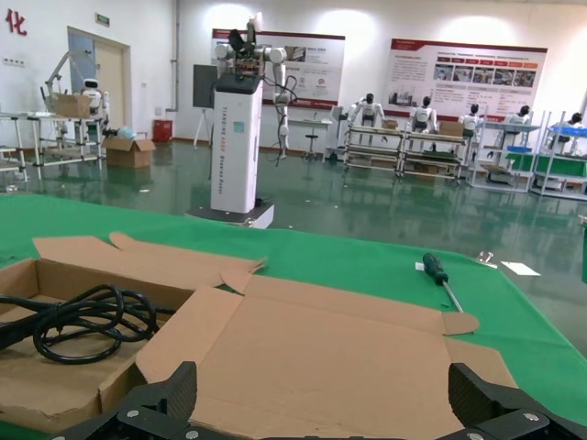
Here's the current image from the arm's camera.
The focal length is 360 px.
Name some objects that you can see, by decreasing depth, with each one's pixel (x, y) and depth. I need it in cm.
- red box: [162, 131], 688.6 cm
- wall poster: [315, 61], 645.8 cm
- brown cardboard box: [387, 124], 629.1 cm
- white robot: [371, 110], 626.8 cm
- white robot: [425, 117], 612.6 cm
- brown cardboard box: [447, 127], 607.9 cm
- wall poster: [502, 80], 607.2 cm
- metal shelf rack: [492, 176], 594.5 cm
- green exit sign: [101, 19], 561.4 cm
- brown cardboard box: [126, 153], 518.3 cm
- metal shelf rack: [552, 149], 517.5 cm
- white robot: [99, 104], 499.7 cm
- brown cardboard box: [66, 105], 452.8 cm
- metal shelf rack: [7, 164], 406.0 cm
- white robot: [244, 67], 257.0 cm
- green screwdriver: [433, 267], 65.7 cm
- coiled black cable: [122, 315], 36.1 cm
- open cardboard box: [273, 357], 33.6 cm
- brown cardboard box: [37, 392], 32.7 cm

